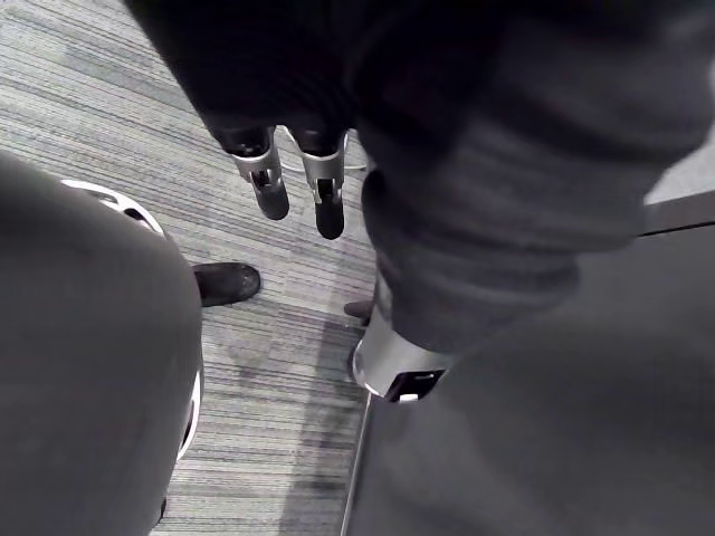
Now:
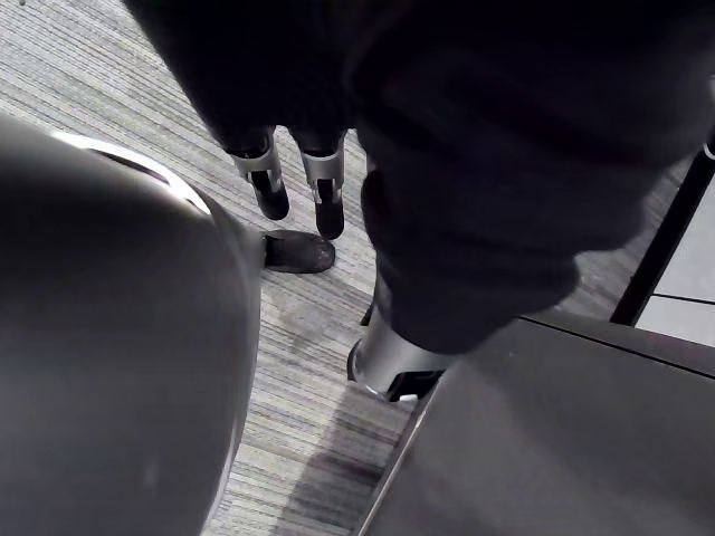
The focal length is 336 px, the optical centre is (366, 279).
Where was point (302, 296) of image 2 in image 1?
[236, 326]
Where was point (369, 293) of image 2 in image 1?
[305, 305]
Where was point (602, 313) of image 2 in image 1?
hidden
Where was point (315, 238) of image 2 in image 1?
[235, 266]
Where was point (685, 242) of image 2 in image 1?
hidden
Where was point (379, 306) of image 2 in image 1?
on the gripper
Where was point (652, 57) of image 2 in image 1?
on the gripper
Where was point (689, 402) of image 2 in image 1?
hidden
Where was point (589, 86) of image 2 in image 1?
on the gripper
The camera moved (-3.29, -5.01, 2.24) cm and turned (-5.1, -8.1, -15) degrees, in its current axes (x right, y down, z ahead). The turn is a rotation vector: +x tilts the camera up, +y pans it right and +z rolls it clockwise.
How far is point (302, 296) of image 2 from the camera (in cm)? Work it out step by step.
Match in image 1: (236, 326)
Lens distortion: small
With the camera's turn undone = (236, 326) rotated by (5.1, 8.1, 15) degrees = (285, 267)
Shift in y = 267 − 296 = -29 px
Pixels from centre = 267 − 279 = -12 px
Depth = (focal length × move down − pixels from centre × move ahead) ÷ shift = (336 × (-5.01) − (-12) × 2.24) ÷ (-29) = (-1683.36 − (-26.88)) ÷ (-29) = -1656.48 ÷ (-29) = 57.1 cm
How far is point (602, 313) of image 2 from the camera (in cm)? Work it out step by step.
Match in image 1: hidden, so can't triangulate
Estimated depth ≈ 71.8 cm
